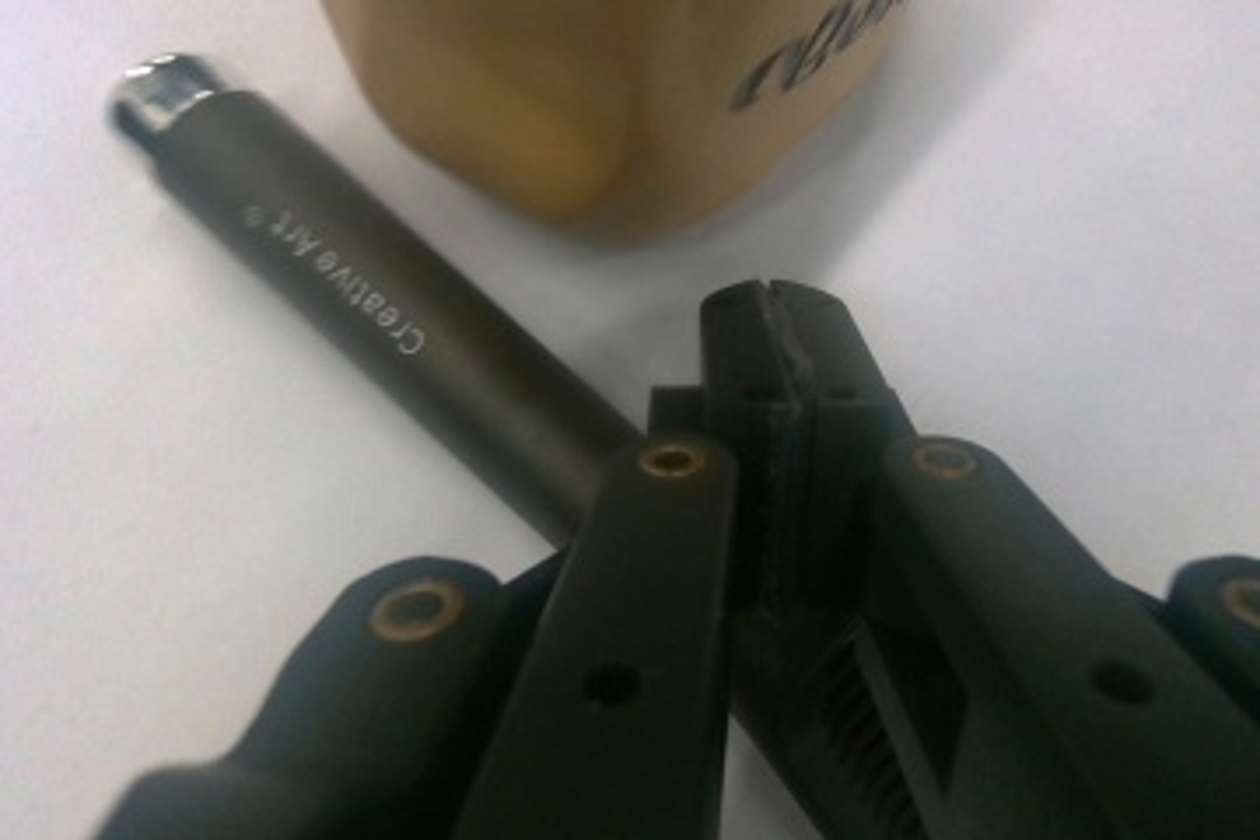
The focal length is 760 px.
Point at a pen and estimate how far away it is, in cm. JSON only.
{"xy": [365, 316], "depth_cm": 9.7}
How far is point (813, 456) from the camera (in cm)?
8.2
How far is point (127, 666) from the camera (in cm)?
10.3
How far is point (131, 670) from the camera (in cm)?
10.3
